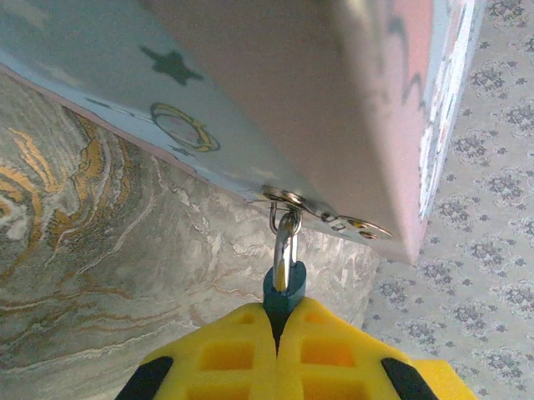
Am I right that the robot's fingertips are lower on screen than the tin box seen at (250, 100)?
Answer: yes
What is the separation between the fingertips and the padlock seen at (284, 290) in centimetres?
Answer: 1.4
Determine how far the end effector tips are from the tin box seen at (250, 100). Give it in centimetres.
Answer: 6.6
